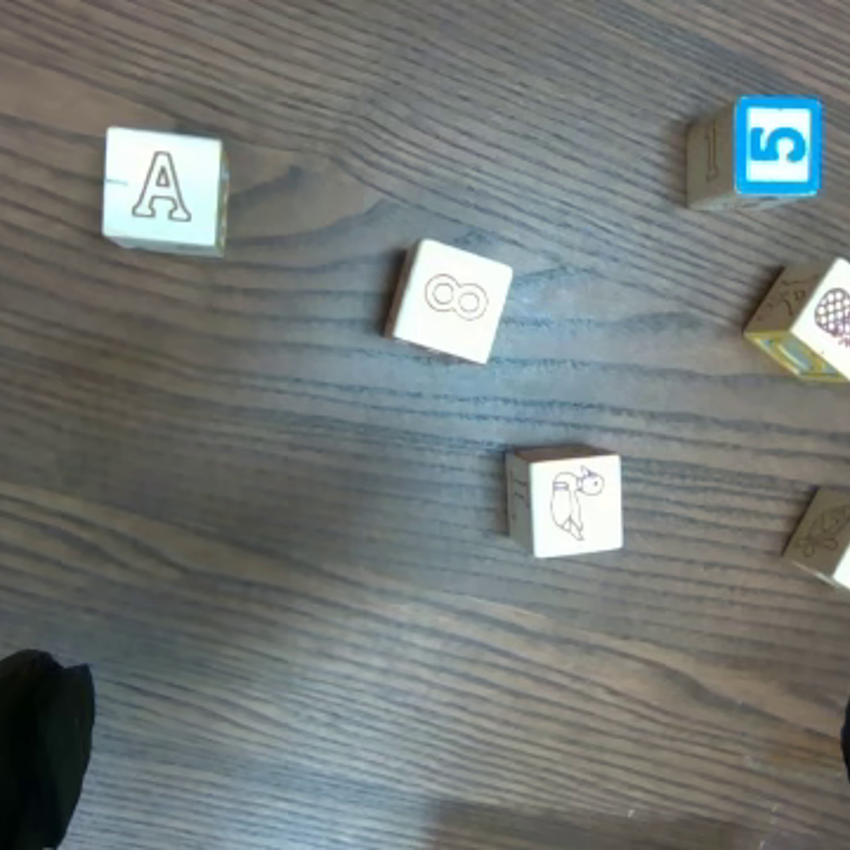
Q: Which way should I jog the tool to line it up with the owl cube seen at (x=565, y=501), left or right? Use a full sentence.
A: To grasp the owl cube seen at (x=565, y=501), the jaws have to slide right.
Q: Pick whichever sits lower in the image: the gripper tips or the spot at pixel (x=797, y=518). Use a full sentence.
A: In the image, the gripper tips appear lower than the spot at pixel (x=797, y=518).
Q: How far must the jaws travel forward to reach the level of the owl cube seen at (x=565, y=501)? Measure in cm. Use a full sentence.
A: In the pointing direction, the distance still to close between the jaws and the owl cube seen at (x=565, y=501) is 13.4 cm.
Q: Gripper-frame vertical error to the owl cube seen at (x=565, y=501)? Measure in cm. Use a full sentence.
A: The up/down offset of the owl cube seen at (x=565, y=501) from the tool axis, in the end effector's frame, is 5.4 cm down.
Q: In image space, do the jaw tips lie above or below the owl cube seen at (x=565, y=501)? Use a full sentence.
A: In the shot, the jaw tips are below the owl cube seen at (x=565, y=501).
